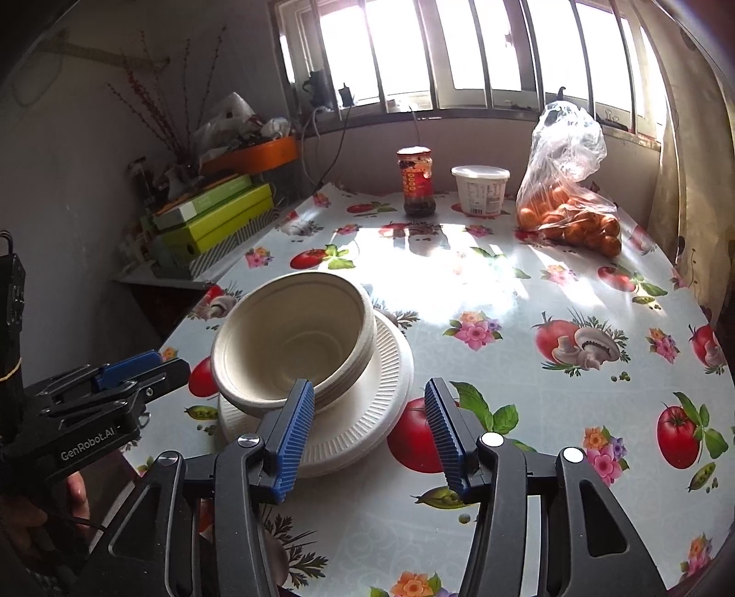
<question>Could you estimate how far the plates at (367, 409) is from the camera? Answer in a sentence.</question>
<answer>The z-distance from the camera to the plates at (367, 409) is 20.4 cm.</answer>
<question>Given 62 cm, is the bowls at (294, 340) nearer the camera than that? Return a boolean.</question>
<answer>True</answer>
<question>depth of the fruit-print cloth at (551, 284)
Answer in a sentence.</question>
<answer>Along the camera's viewing axis, the fruit-print cloth at (551, 284) is 30.7 cm out.</answer>
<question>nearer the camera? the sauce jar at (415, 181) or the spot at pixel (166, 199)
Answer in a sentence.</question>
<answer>In the comparison between the sauce jar at (415, 181) and the spot at pixel (166, 199), the closer to the camera is the sauce jar at (415, 181).</answer>
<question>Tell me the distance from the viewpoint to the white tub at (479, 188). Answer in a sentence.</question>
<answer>Measured from the camera, the white tub at (479, 188) is 46.4 cm away.</answer>
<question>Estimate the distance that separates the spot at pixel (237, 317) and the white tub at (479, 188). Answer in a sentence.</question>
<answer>The direct distance between the spot at pixel (237, 317) and the white tub at (479, 188) works out to 46.7 cm.</answer>
